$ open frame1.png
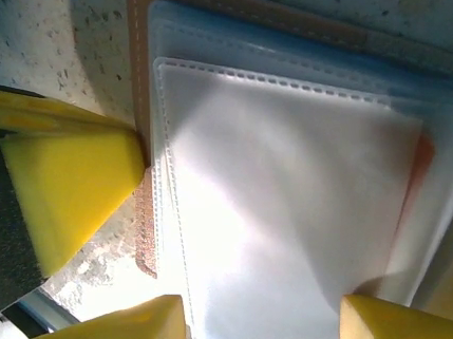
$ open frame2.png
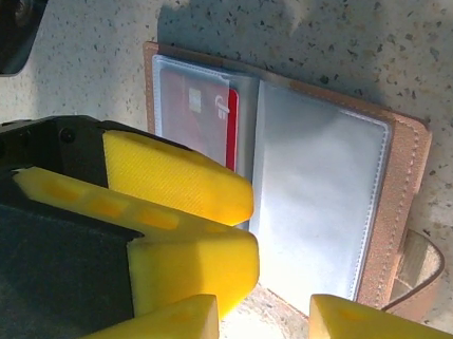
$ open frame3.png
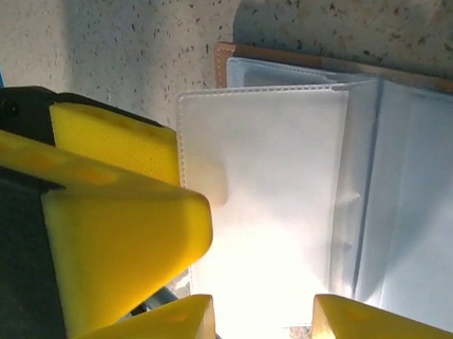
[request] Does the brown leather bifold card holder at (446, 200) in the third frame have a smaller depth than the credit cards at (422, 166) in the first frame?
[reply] no
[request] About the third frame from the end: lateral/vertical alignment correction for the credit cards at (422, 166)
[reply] right: 2.7 cm / up: 4.0 cm
